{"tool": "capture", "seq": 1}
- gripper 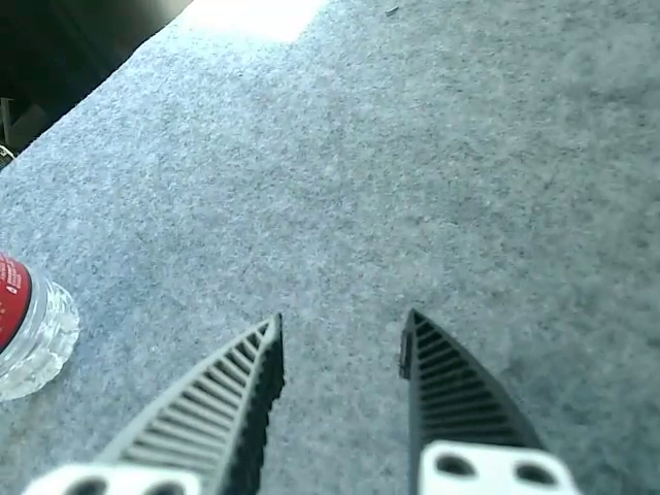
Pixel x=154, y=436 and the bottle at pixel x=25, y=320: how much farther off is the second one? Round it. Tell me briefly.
Something like 12 cm.

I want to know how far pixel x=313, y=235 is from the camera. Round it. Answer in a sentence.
Its depth is about 22 cm.

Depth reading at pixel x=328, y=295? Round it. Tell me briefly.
20 cm, roughly.

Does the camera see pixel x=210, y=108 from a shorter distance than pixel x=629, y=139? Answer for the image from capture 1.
No

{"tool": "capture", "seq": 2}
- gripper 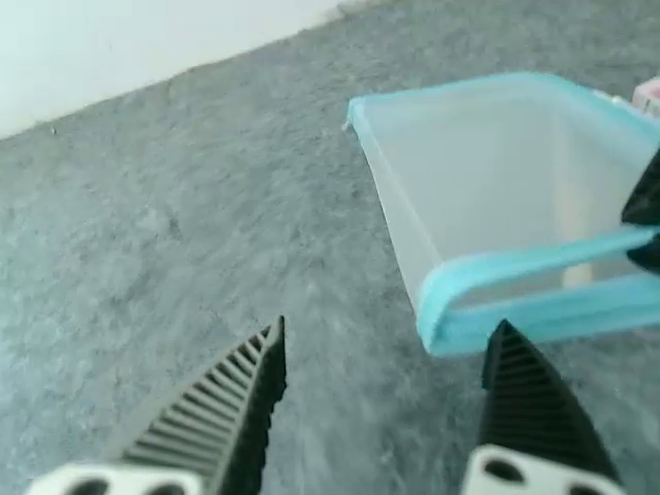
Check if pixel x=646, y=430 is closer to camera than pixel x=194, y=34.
Yes

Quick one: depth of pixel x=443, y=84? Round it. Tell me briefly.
33 cm from the camera.

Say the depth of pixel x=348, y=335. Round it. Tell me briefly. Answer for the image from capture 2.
Maybe 24 cm.

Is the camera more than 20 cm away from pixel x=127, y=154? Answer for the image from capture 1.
Yes

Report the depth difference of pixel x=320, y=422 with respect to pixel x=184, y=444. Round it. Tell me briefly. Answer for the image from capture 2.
13 cm farther.

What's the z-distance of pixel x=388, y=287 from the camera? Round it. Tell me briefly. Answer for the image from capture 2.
Close to 25 cm.

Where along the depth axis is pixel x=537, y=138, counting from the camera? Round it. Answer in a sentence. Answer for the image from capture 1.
Its depth is about 21 cm.

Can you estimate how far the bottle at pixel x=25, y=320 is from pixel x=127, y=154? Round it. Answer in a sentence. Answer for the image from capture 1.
I'd say 13 cm.

